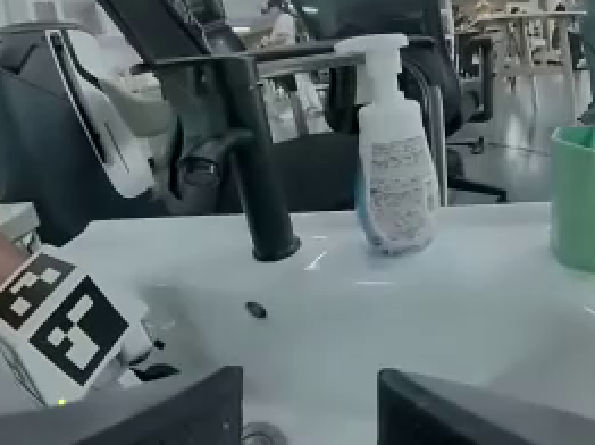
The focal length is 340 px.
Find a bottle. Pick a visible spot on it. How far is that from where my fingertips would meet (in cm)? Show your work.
Where the fingertips would meet: at (292, 370), depth ≈ 10.7 cm
Bottle: at (394, 175), depth ≈ 23.9 cm
Forward = object depth − fingertip depth = 23.9 − 10.7 = 13.2 cm
Right of the fingertips ≈ 6.4 cm
Down from the fingertips ≈ -7.7 cm
Distance = √(forward² + right² + down²) = √(13.2² + 6.4² + (-7.7)²) = 16.6 cm
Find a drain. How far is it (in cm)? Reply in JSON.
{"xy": [262, 441], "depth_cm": 26.9}
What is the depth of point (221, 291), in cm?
29.1
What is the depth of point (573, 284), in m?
0.20
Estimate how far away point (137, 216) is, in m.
1.41
